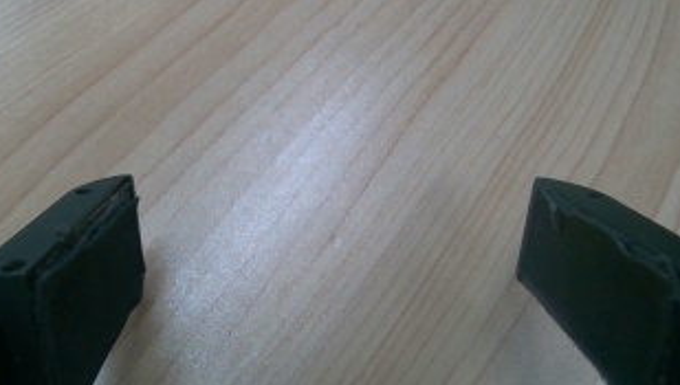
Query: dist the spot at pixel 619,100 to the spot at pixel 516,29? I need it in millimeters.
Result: 38
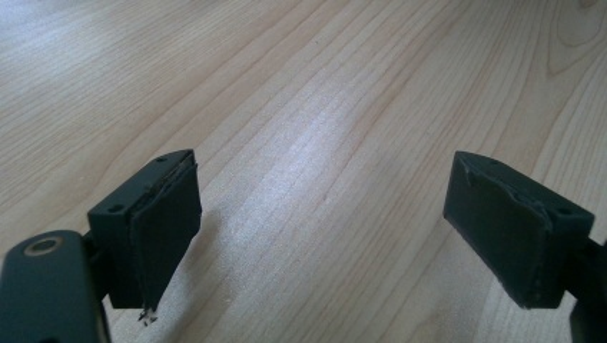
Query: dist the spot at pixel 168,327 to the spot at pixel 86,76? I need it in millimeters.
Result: 115
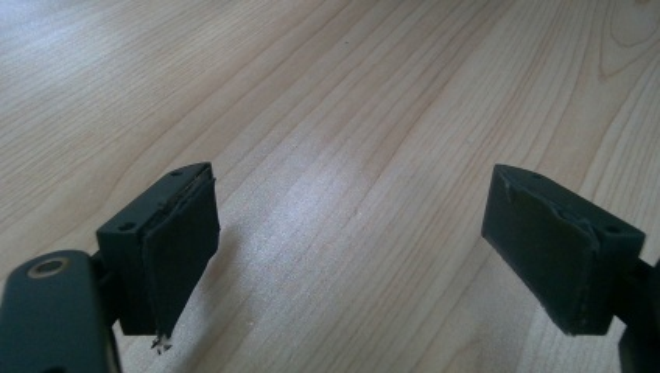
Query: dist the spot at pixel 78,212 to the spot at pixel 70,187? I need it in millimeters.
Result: 11
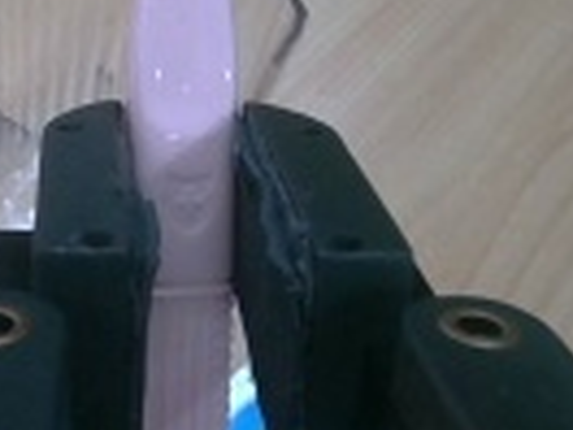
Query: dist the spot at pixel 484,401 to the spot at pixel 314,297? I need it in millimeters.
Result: 17
